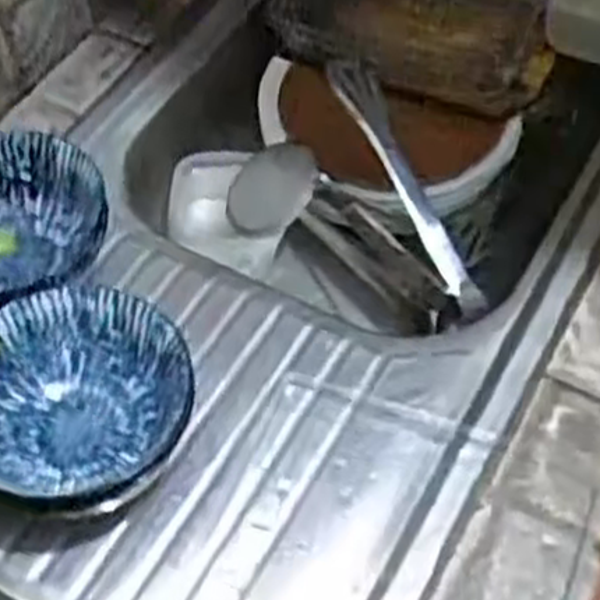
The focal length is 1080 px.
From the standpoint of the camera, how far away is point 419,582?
67.2 centimetres

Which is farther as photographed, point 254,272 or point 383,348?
point 254,272

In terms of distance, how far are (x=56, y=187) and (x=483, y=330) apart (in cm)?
33.6

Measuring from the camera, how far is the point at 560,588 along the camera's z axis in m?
0.663

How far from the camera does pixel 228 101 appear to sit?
1.013m

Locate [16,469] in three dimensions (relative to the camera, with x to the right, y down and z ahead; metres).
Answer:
(-0.179, 0.106, 0.695)

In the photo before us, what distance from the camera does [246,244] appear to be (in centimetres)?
92.0

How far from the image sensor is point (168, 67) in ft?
3.289

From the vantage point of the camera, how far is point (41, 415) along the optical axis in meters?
0.728

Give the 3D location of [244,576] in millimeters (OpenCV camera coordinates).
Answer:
(-35, 173, 698)

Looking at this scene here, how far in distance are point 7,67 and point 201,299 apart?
27.5 centimetres

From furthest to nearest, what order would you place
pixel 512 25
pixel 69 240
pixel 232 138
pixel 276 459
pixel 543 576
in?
1. pixel 232 138
2. pixel 512 25
3. pixel 69 240
4. pixel 276 459
5. pixel 543 576

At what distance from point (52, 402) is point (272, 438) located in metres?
0.150

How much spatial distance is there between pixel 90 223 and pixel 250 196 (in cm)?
19.8

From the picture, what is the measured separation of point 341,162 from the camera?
104.9 centimetres

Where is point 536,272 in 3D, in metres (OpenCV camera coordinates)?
(0.176, -0.021, 0.808)

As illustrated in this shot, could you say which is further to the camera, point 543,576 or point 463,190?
point 463,190

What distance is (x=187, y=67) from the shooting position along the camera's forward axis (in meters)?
0.993

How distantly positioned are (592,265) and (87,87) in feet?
1.510

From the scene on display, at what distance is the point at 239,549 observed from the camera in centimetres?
70.8

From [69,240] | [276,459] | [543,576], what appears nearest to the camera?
[543,576]

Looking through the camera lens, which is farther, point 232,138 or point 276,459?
point 232,138

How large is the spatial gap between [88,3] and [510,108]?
0.400 meters
